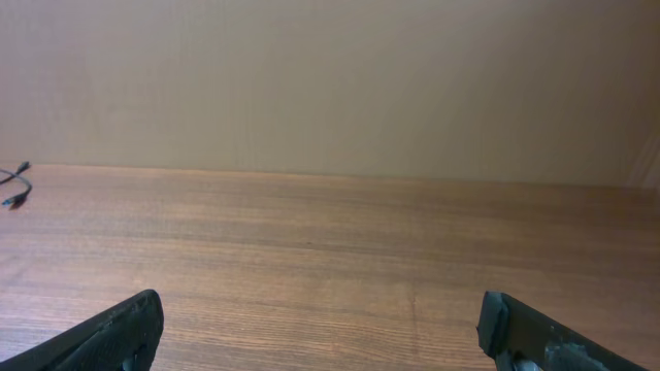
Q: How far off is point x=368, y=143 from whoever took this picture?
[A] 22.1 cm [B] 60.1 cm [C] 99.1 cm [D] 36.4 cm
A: B
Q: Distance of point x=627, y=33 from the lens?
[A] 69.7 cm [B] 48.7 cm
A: B
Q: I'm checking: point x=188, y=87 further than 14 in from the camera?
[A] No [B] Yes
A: B
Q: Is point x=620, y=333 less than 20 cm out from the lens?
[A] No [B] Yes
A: A
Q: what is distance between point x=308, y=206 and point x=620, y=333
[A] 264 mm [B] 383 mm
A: B
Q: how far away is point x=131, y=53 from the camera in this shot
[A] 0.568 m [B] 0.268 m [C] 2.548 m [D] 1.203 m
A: A
